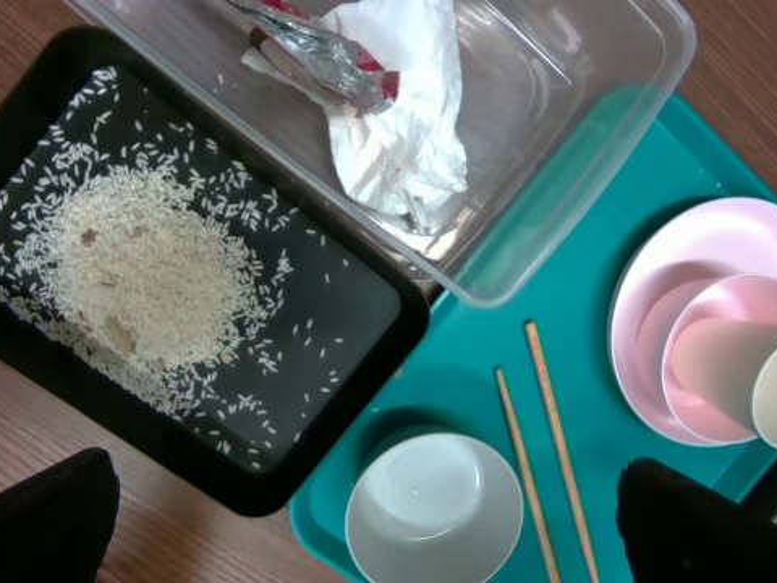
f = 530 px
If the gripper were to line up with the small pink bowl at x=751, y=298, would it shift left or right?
Right.
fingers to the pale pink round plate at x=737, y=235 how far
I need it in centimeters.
40.7 centimeters.
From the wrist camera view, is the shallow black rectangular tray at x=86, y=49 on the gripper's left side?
Yes.
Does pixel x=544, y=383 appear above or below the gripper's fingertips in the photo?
Above.
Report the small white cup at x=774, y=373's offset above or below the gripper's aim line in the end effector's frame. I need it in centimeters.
Down: 10.9 centimeters.
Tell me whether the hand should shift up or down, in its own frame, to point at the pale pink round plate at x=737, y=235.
Down.
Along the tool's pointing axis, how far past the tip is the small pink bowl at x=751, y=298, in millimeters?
254 millimeters.
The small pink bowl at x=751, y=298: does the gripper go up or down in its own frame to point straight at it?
Down.
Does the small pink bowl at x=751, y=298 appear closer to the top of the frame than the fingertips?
Yes.
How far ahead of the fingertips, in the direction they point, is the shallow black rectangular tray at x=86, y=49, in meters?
0.277 meters.
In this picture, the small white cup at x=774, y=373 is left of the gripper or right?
Right.
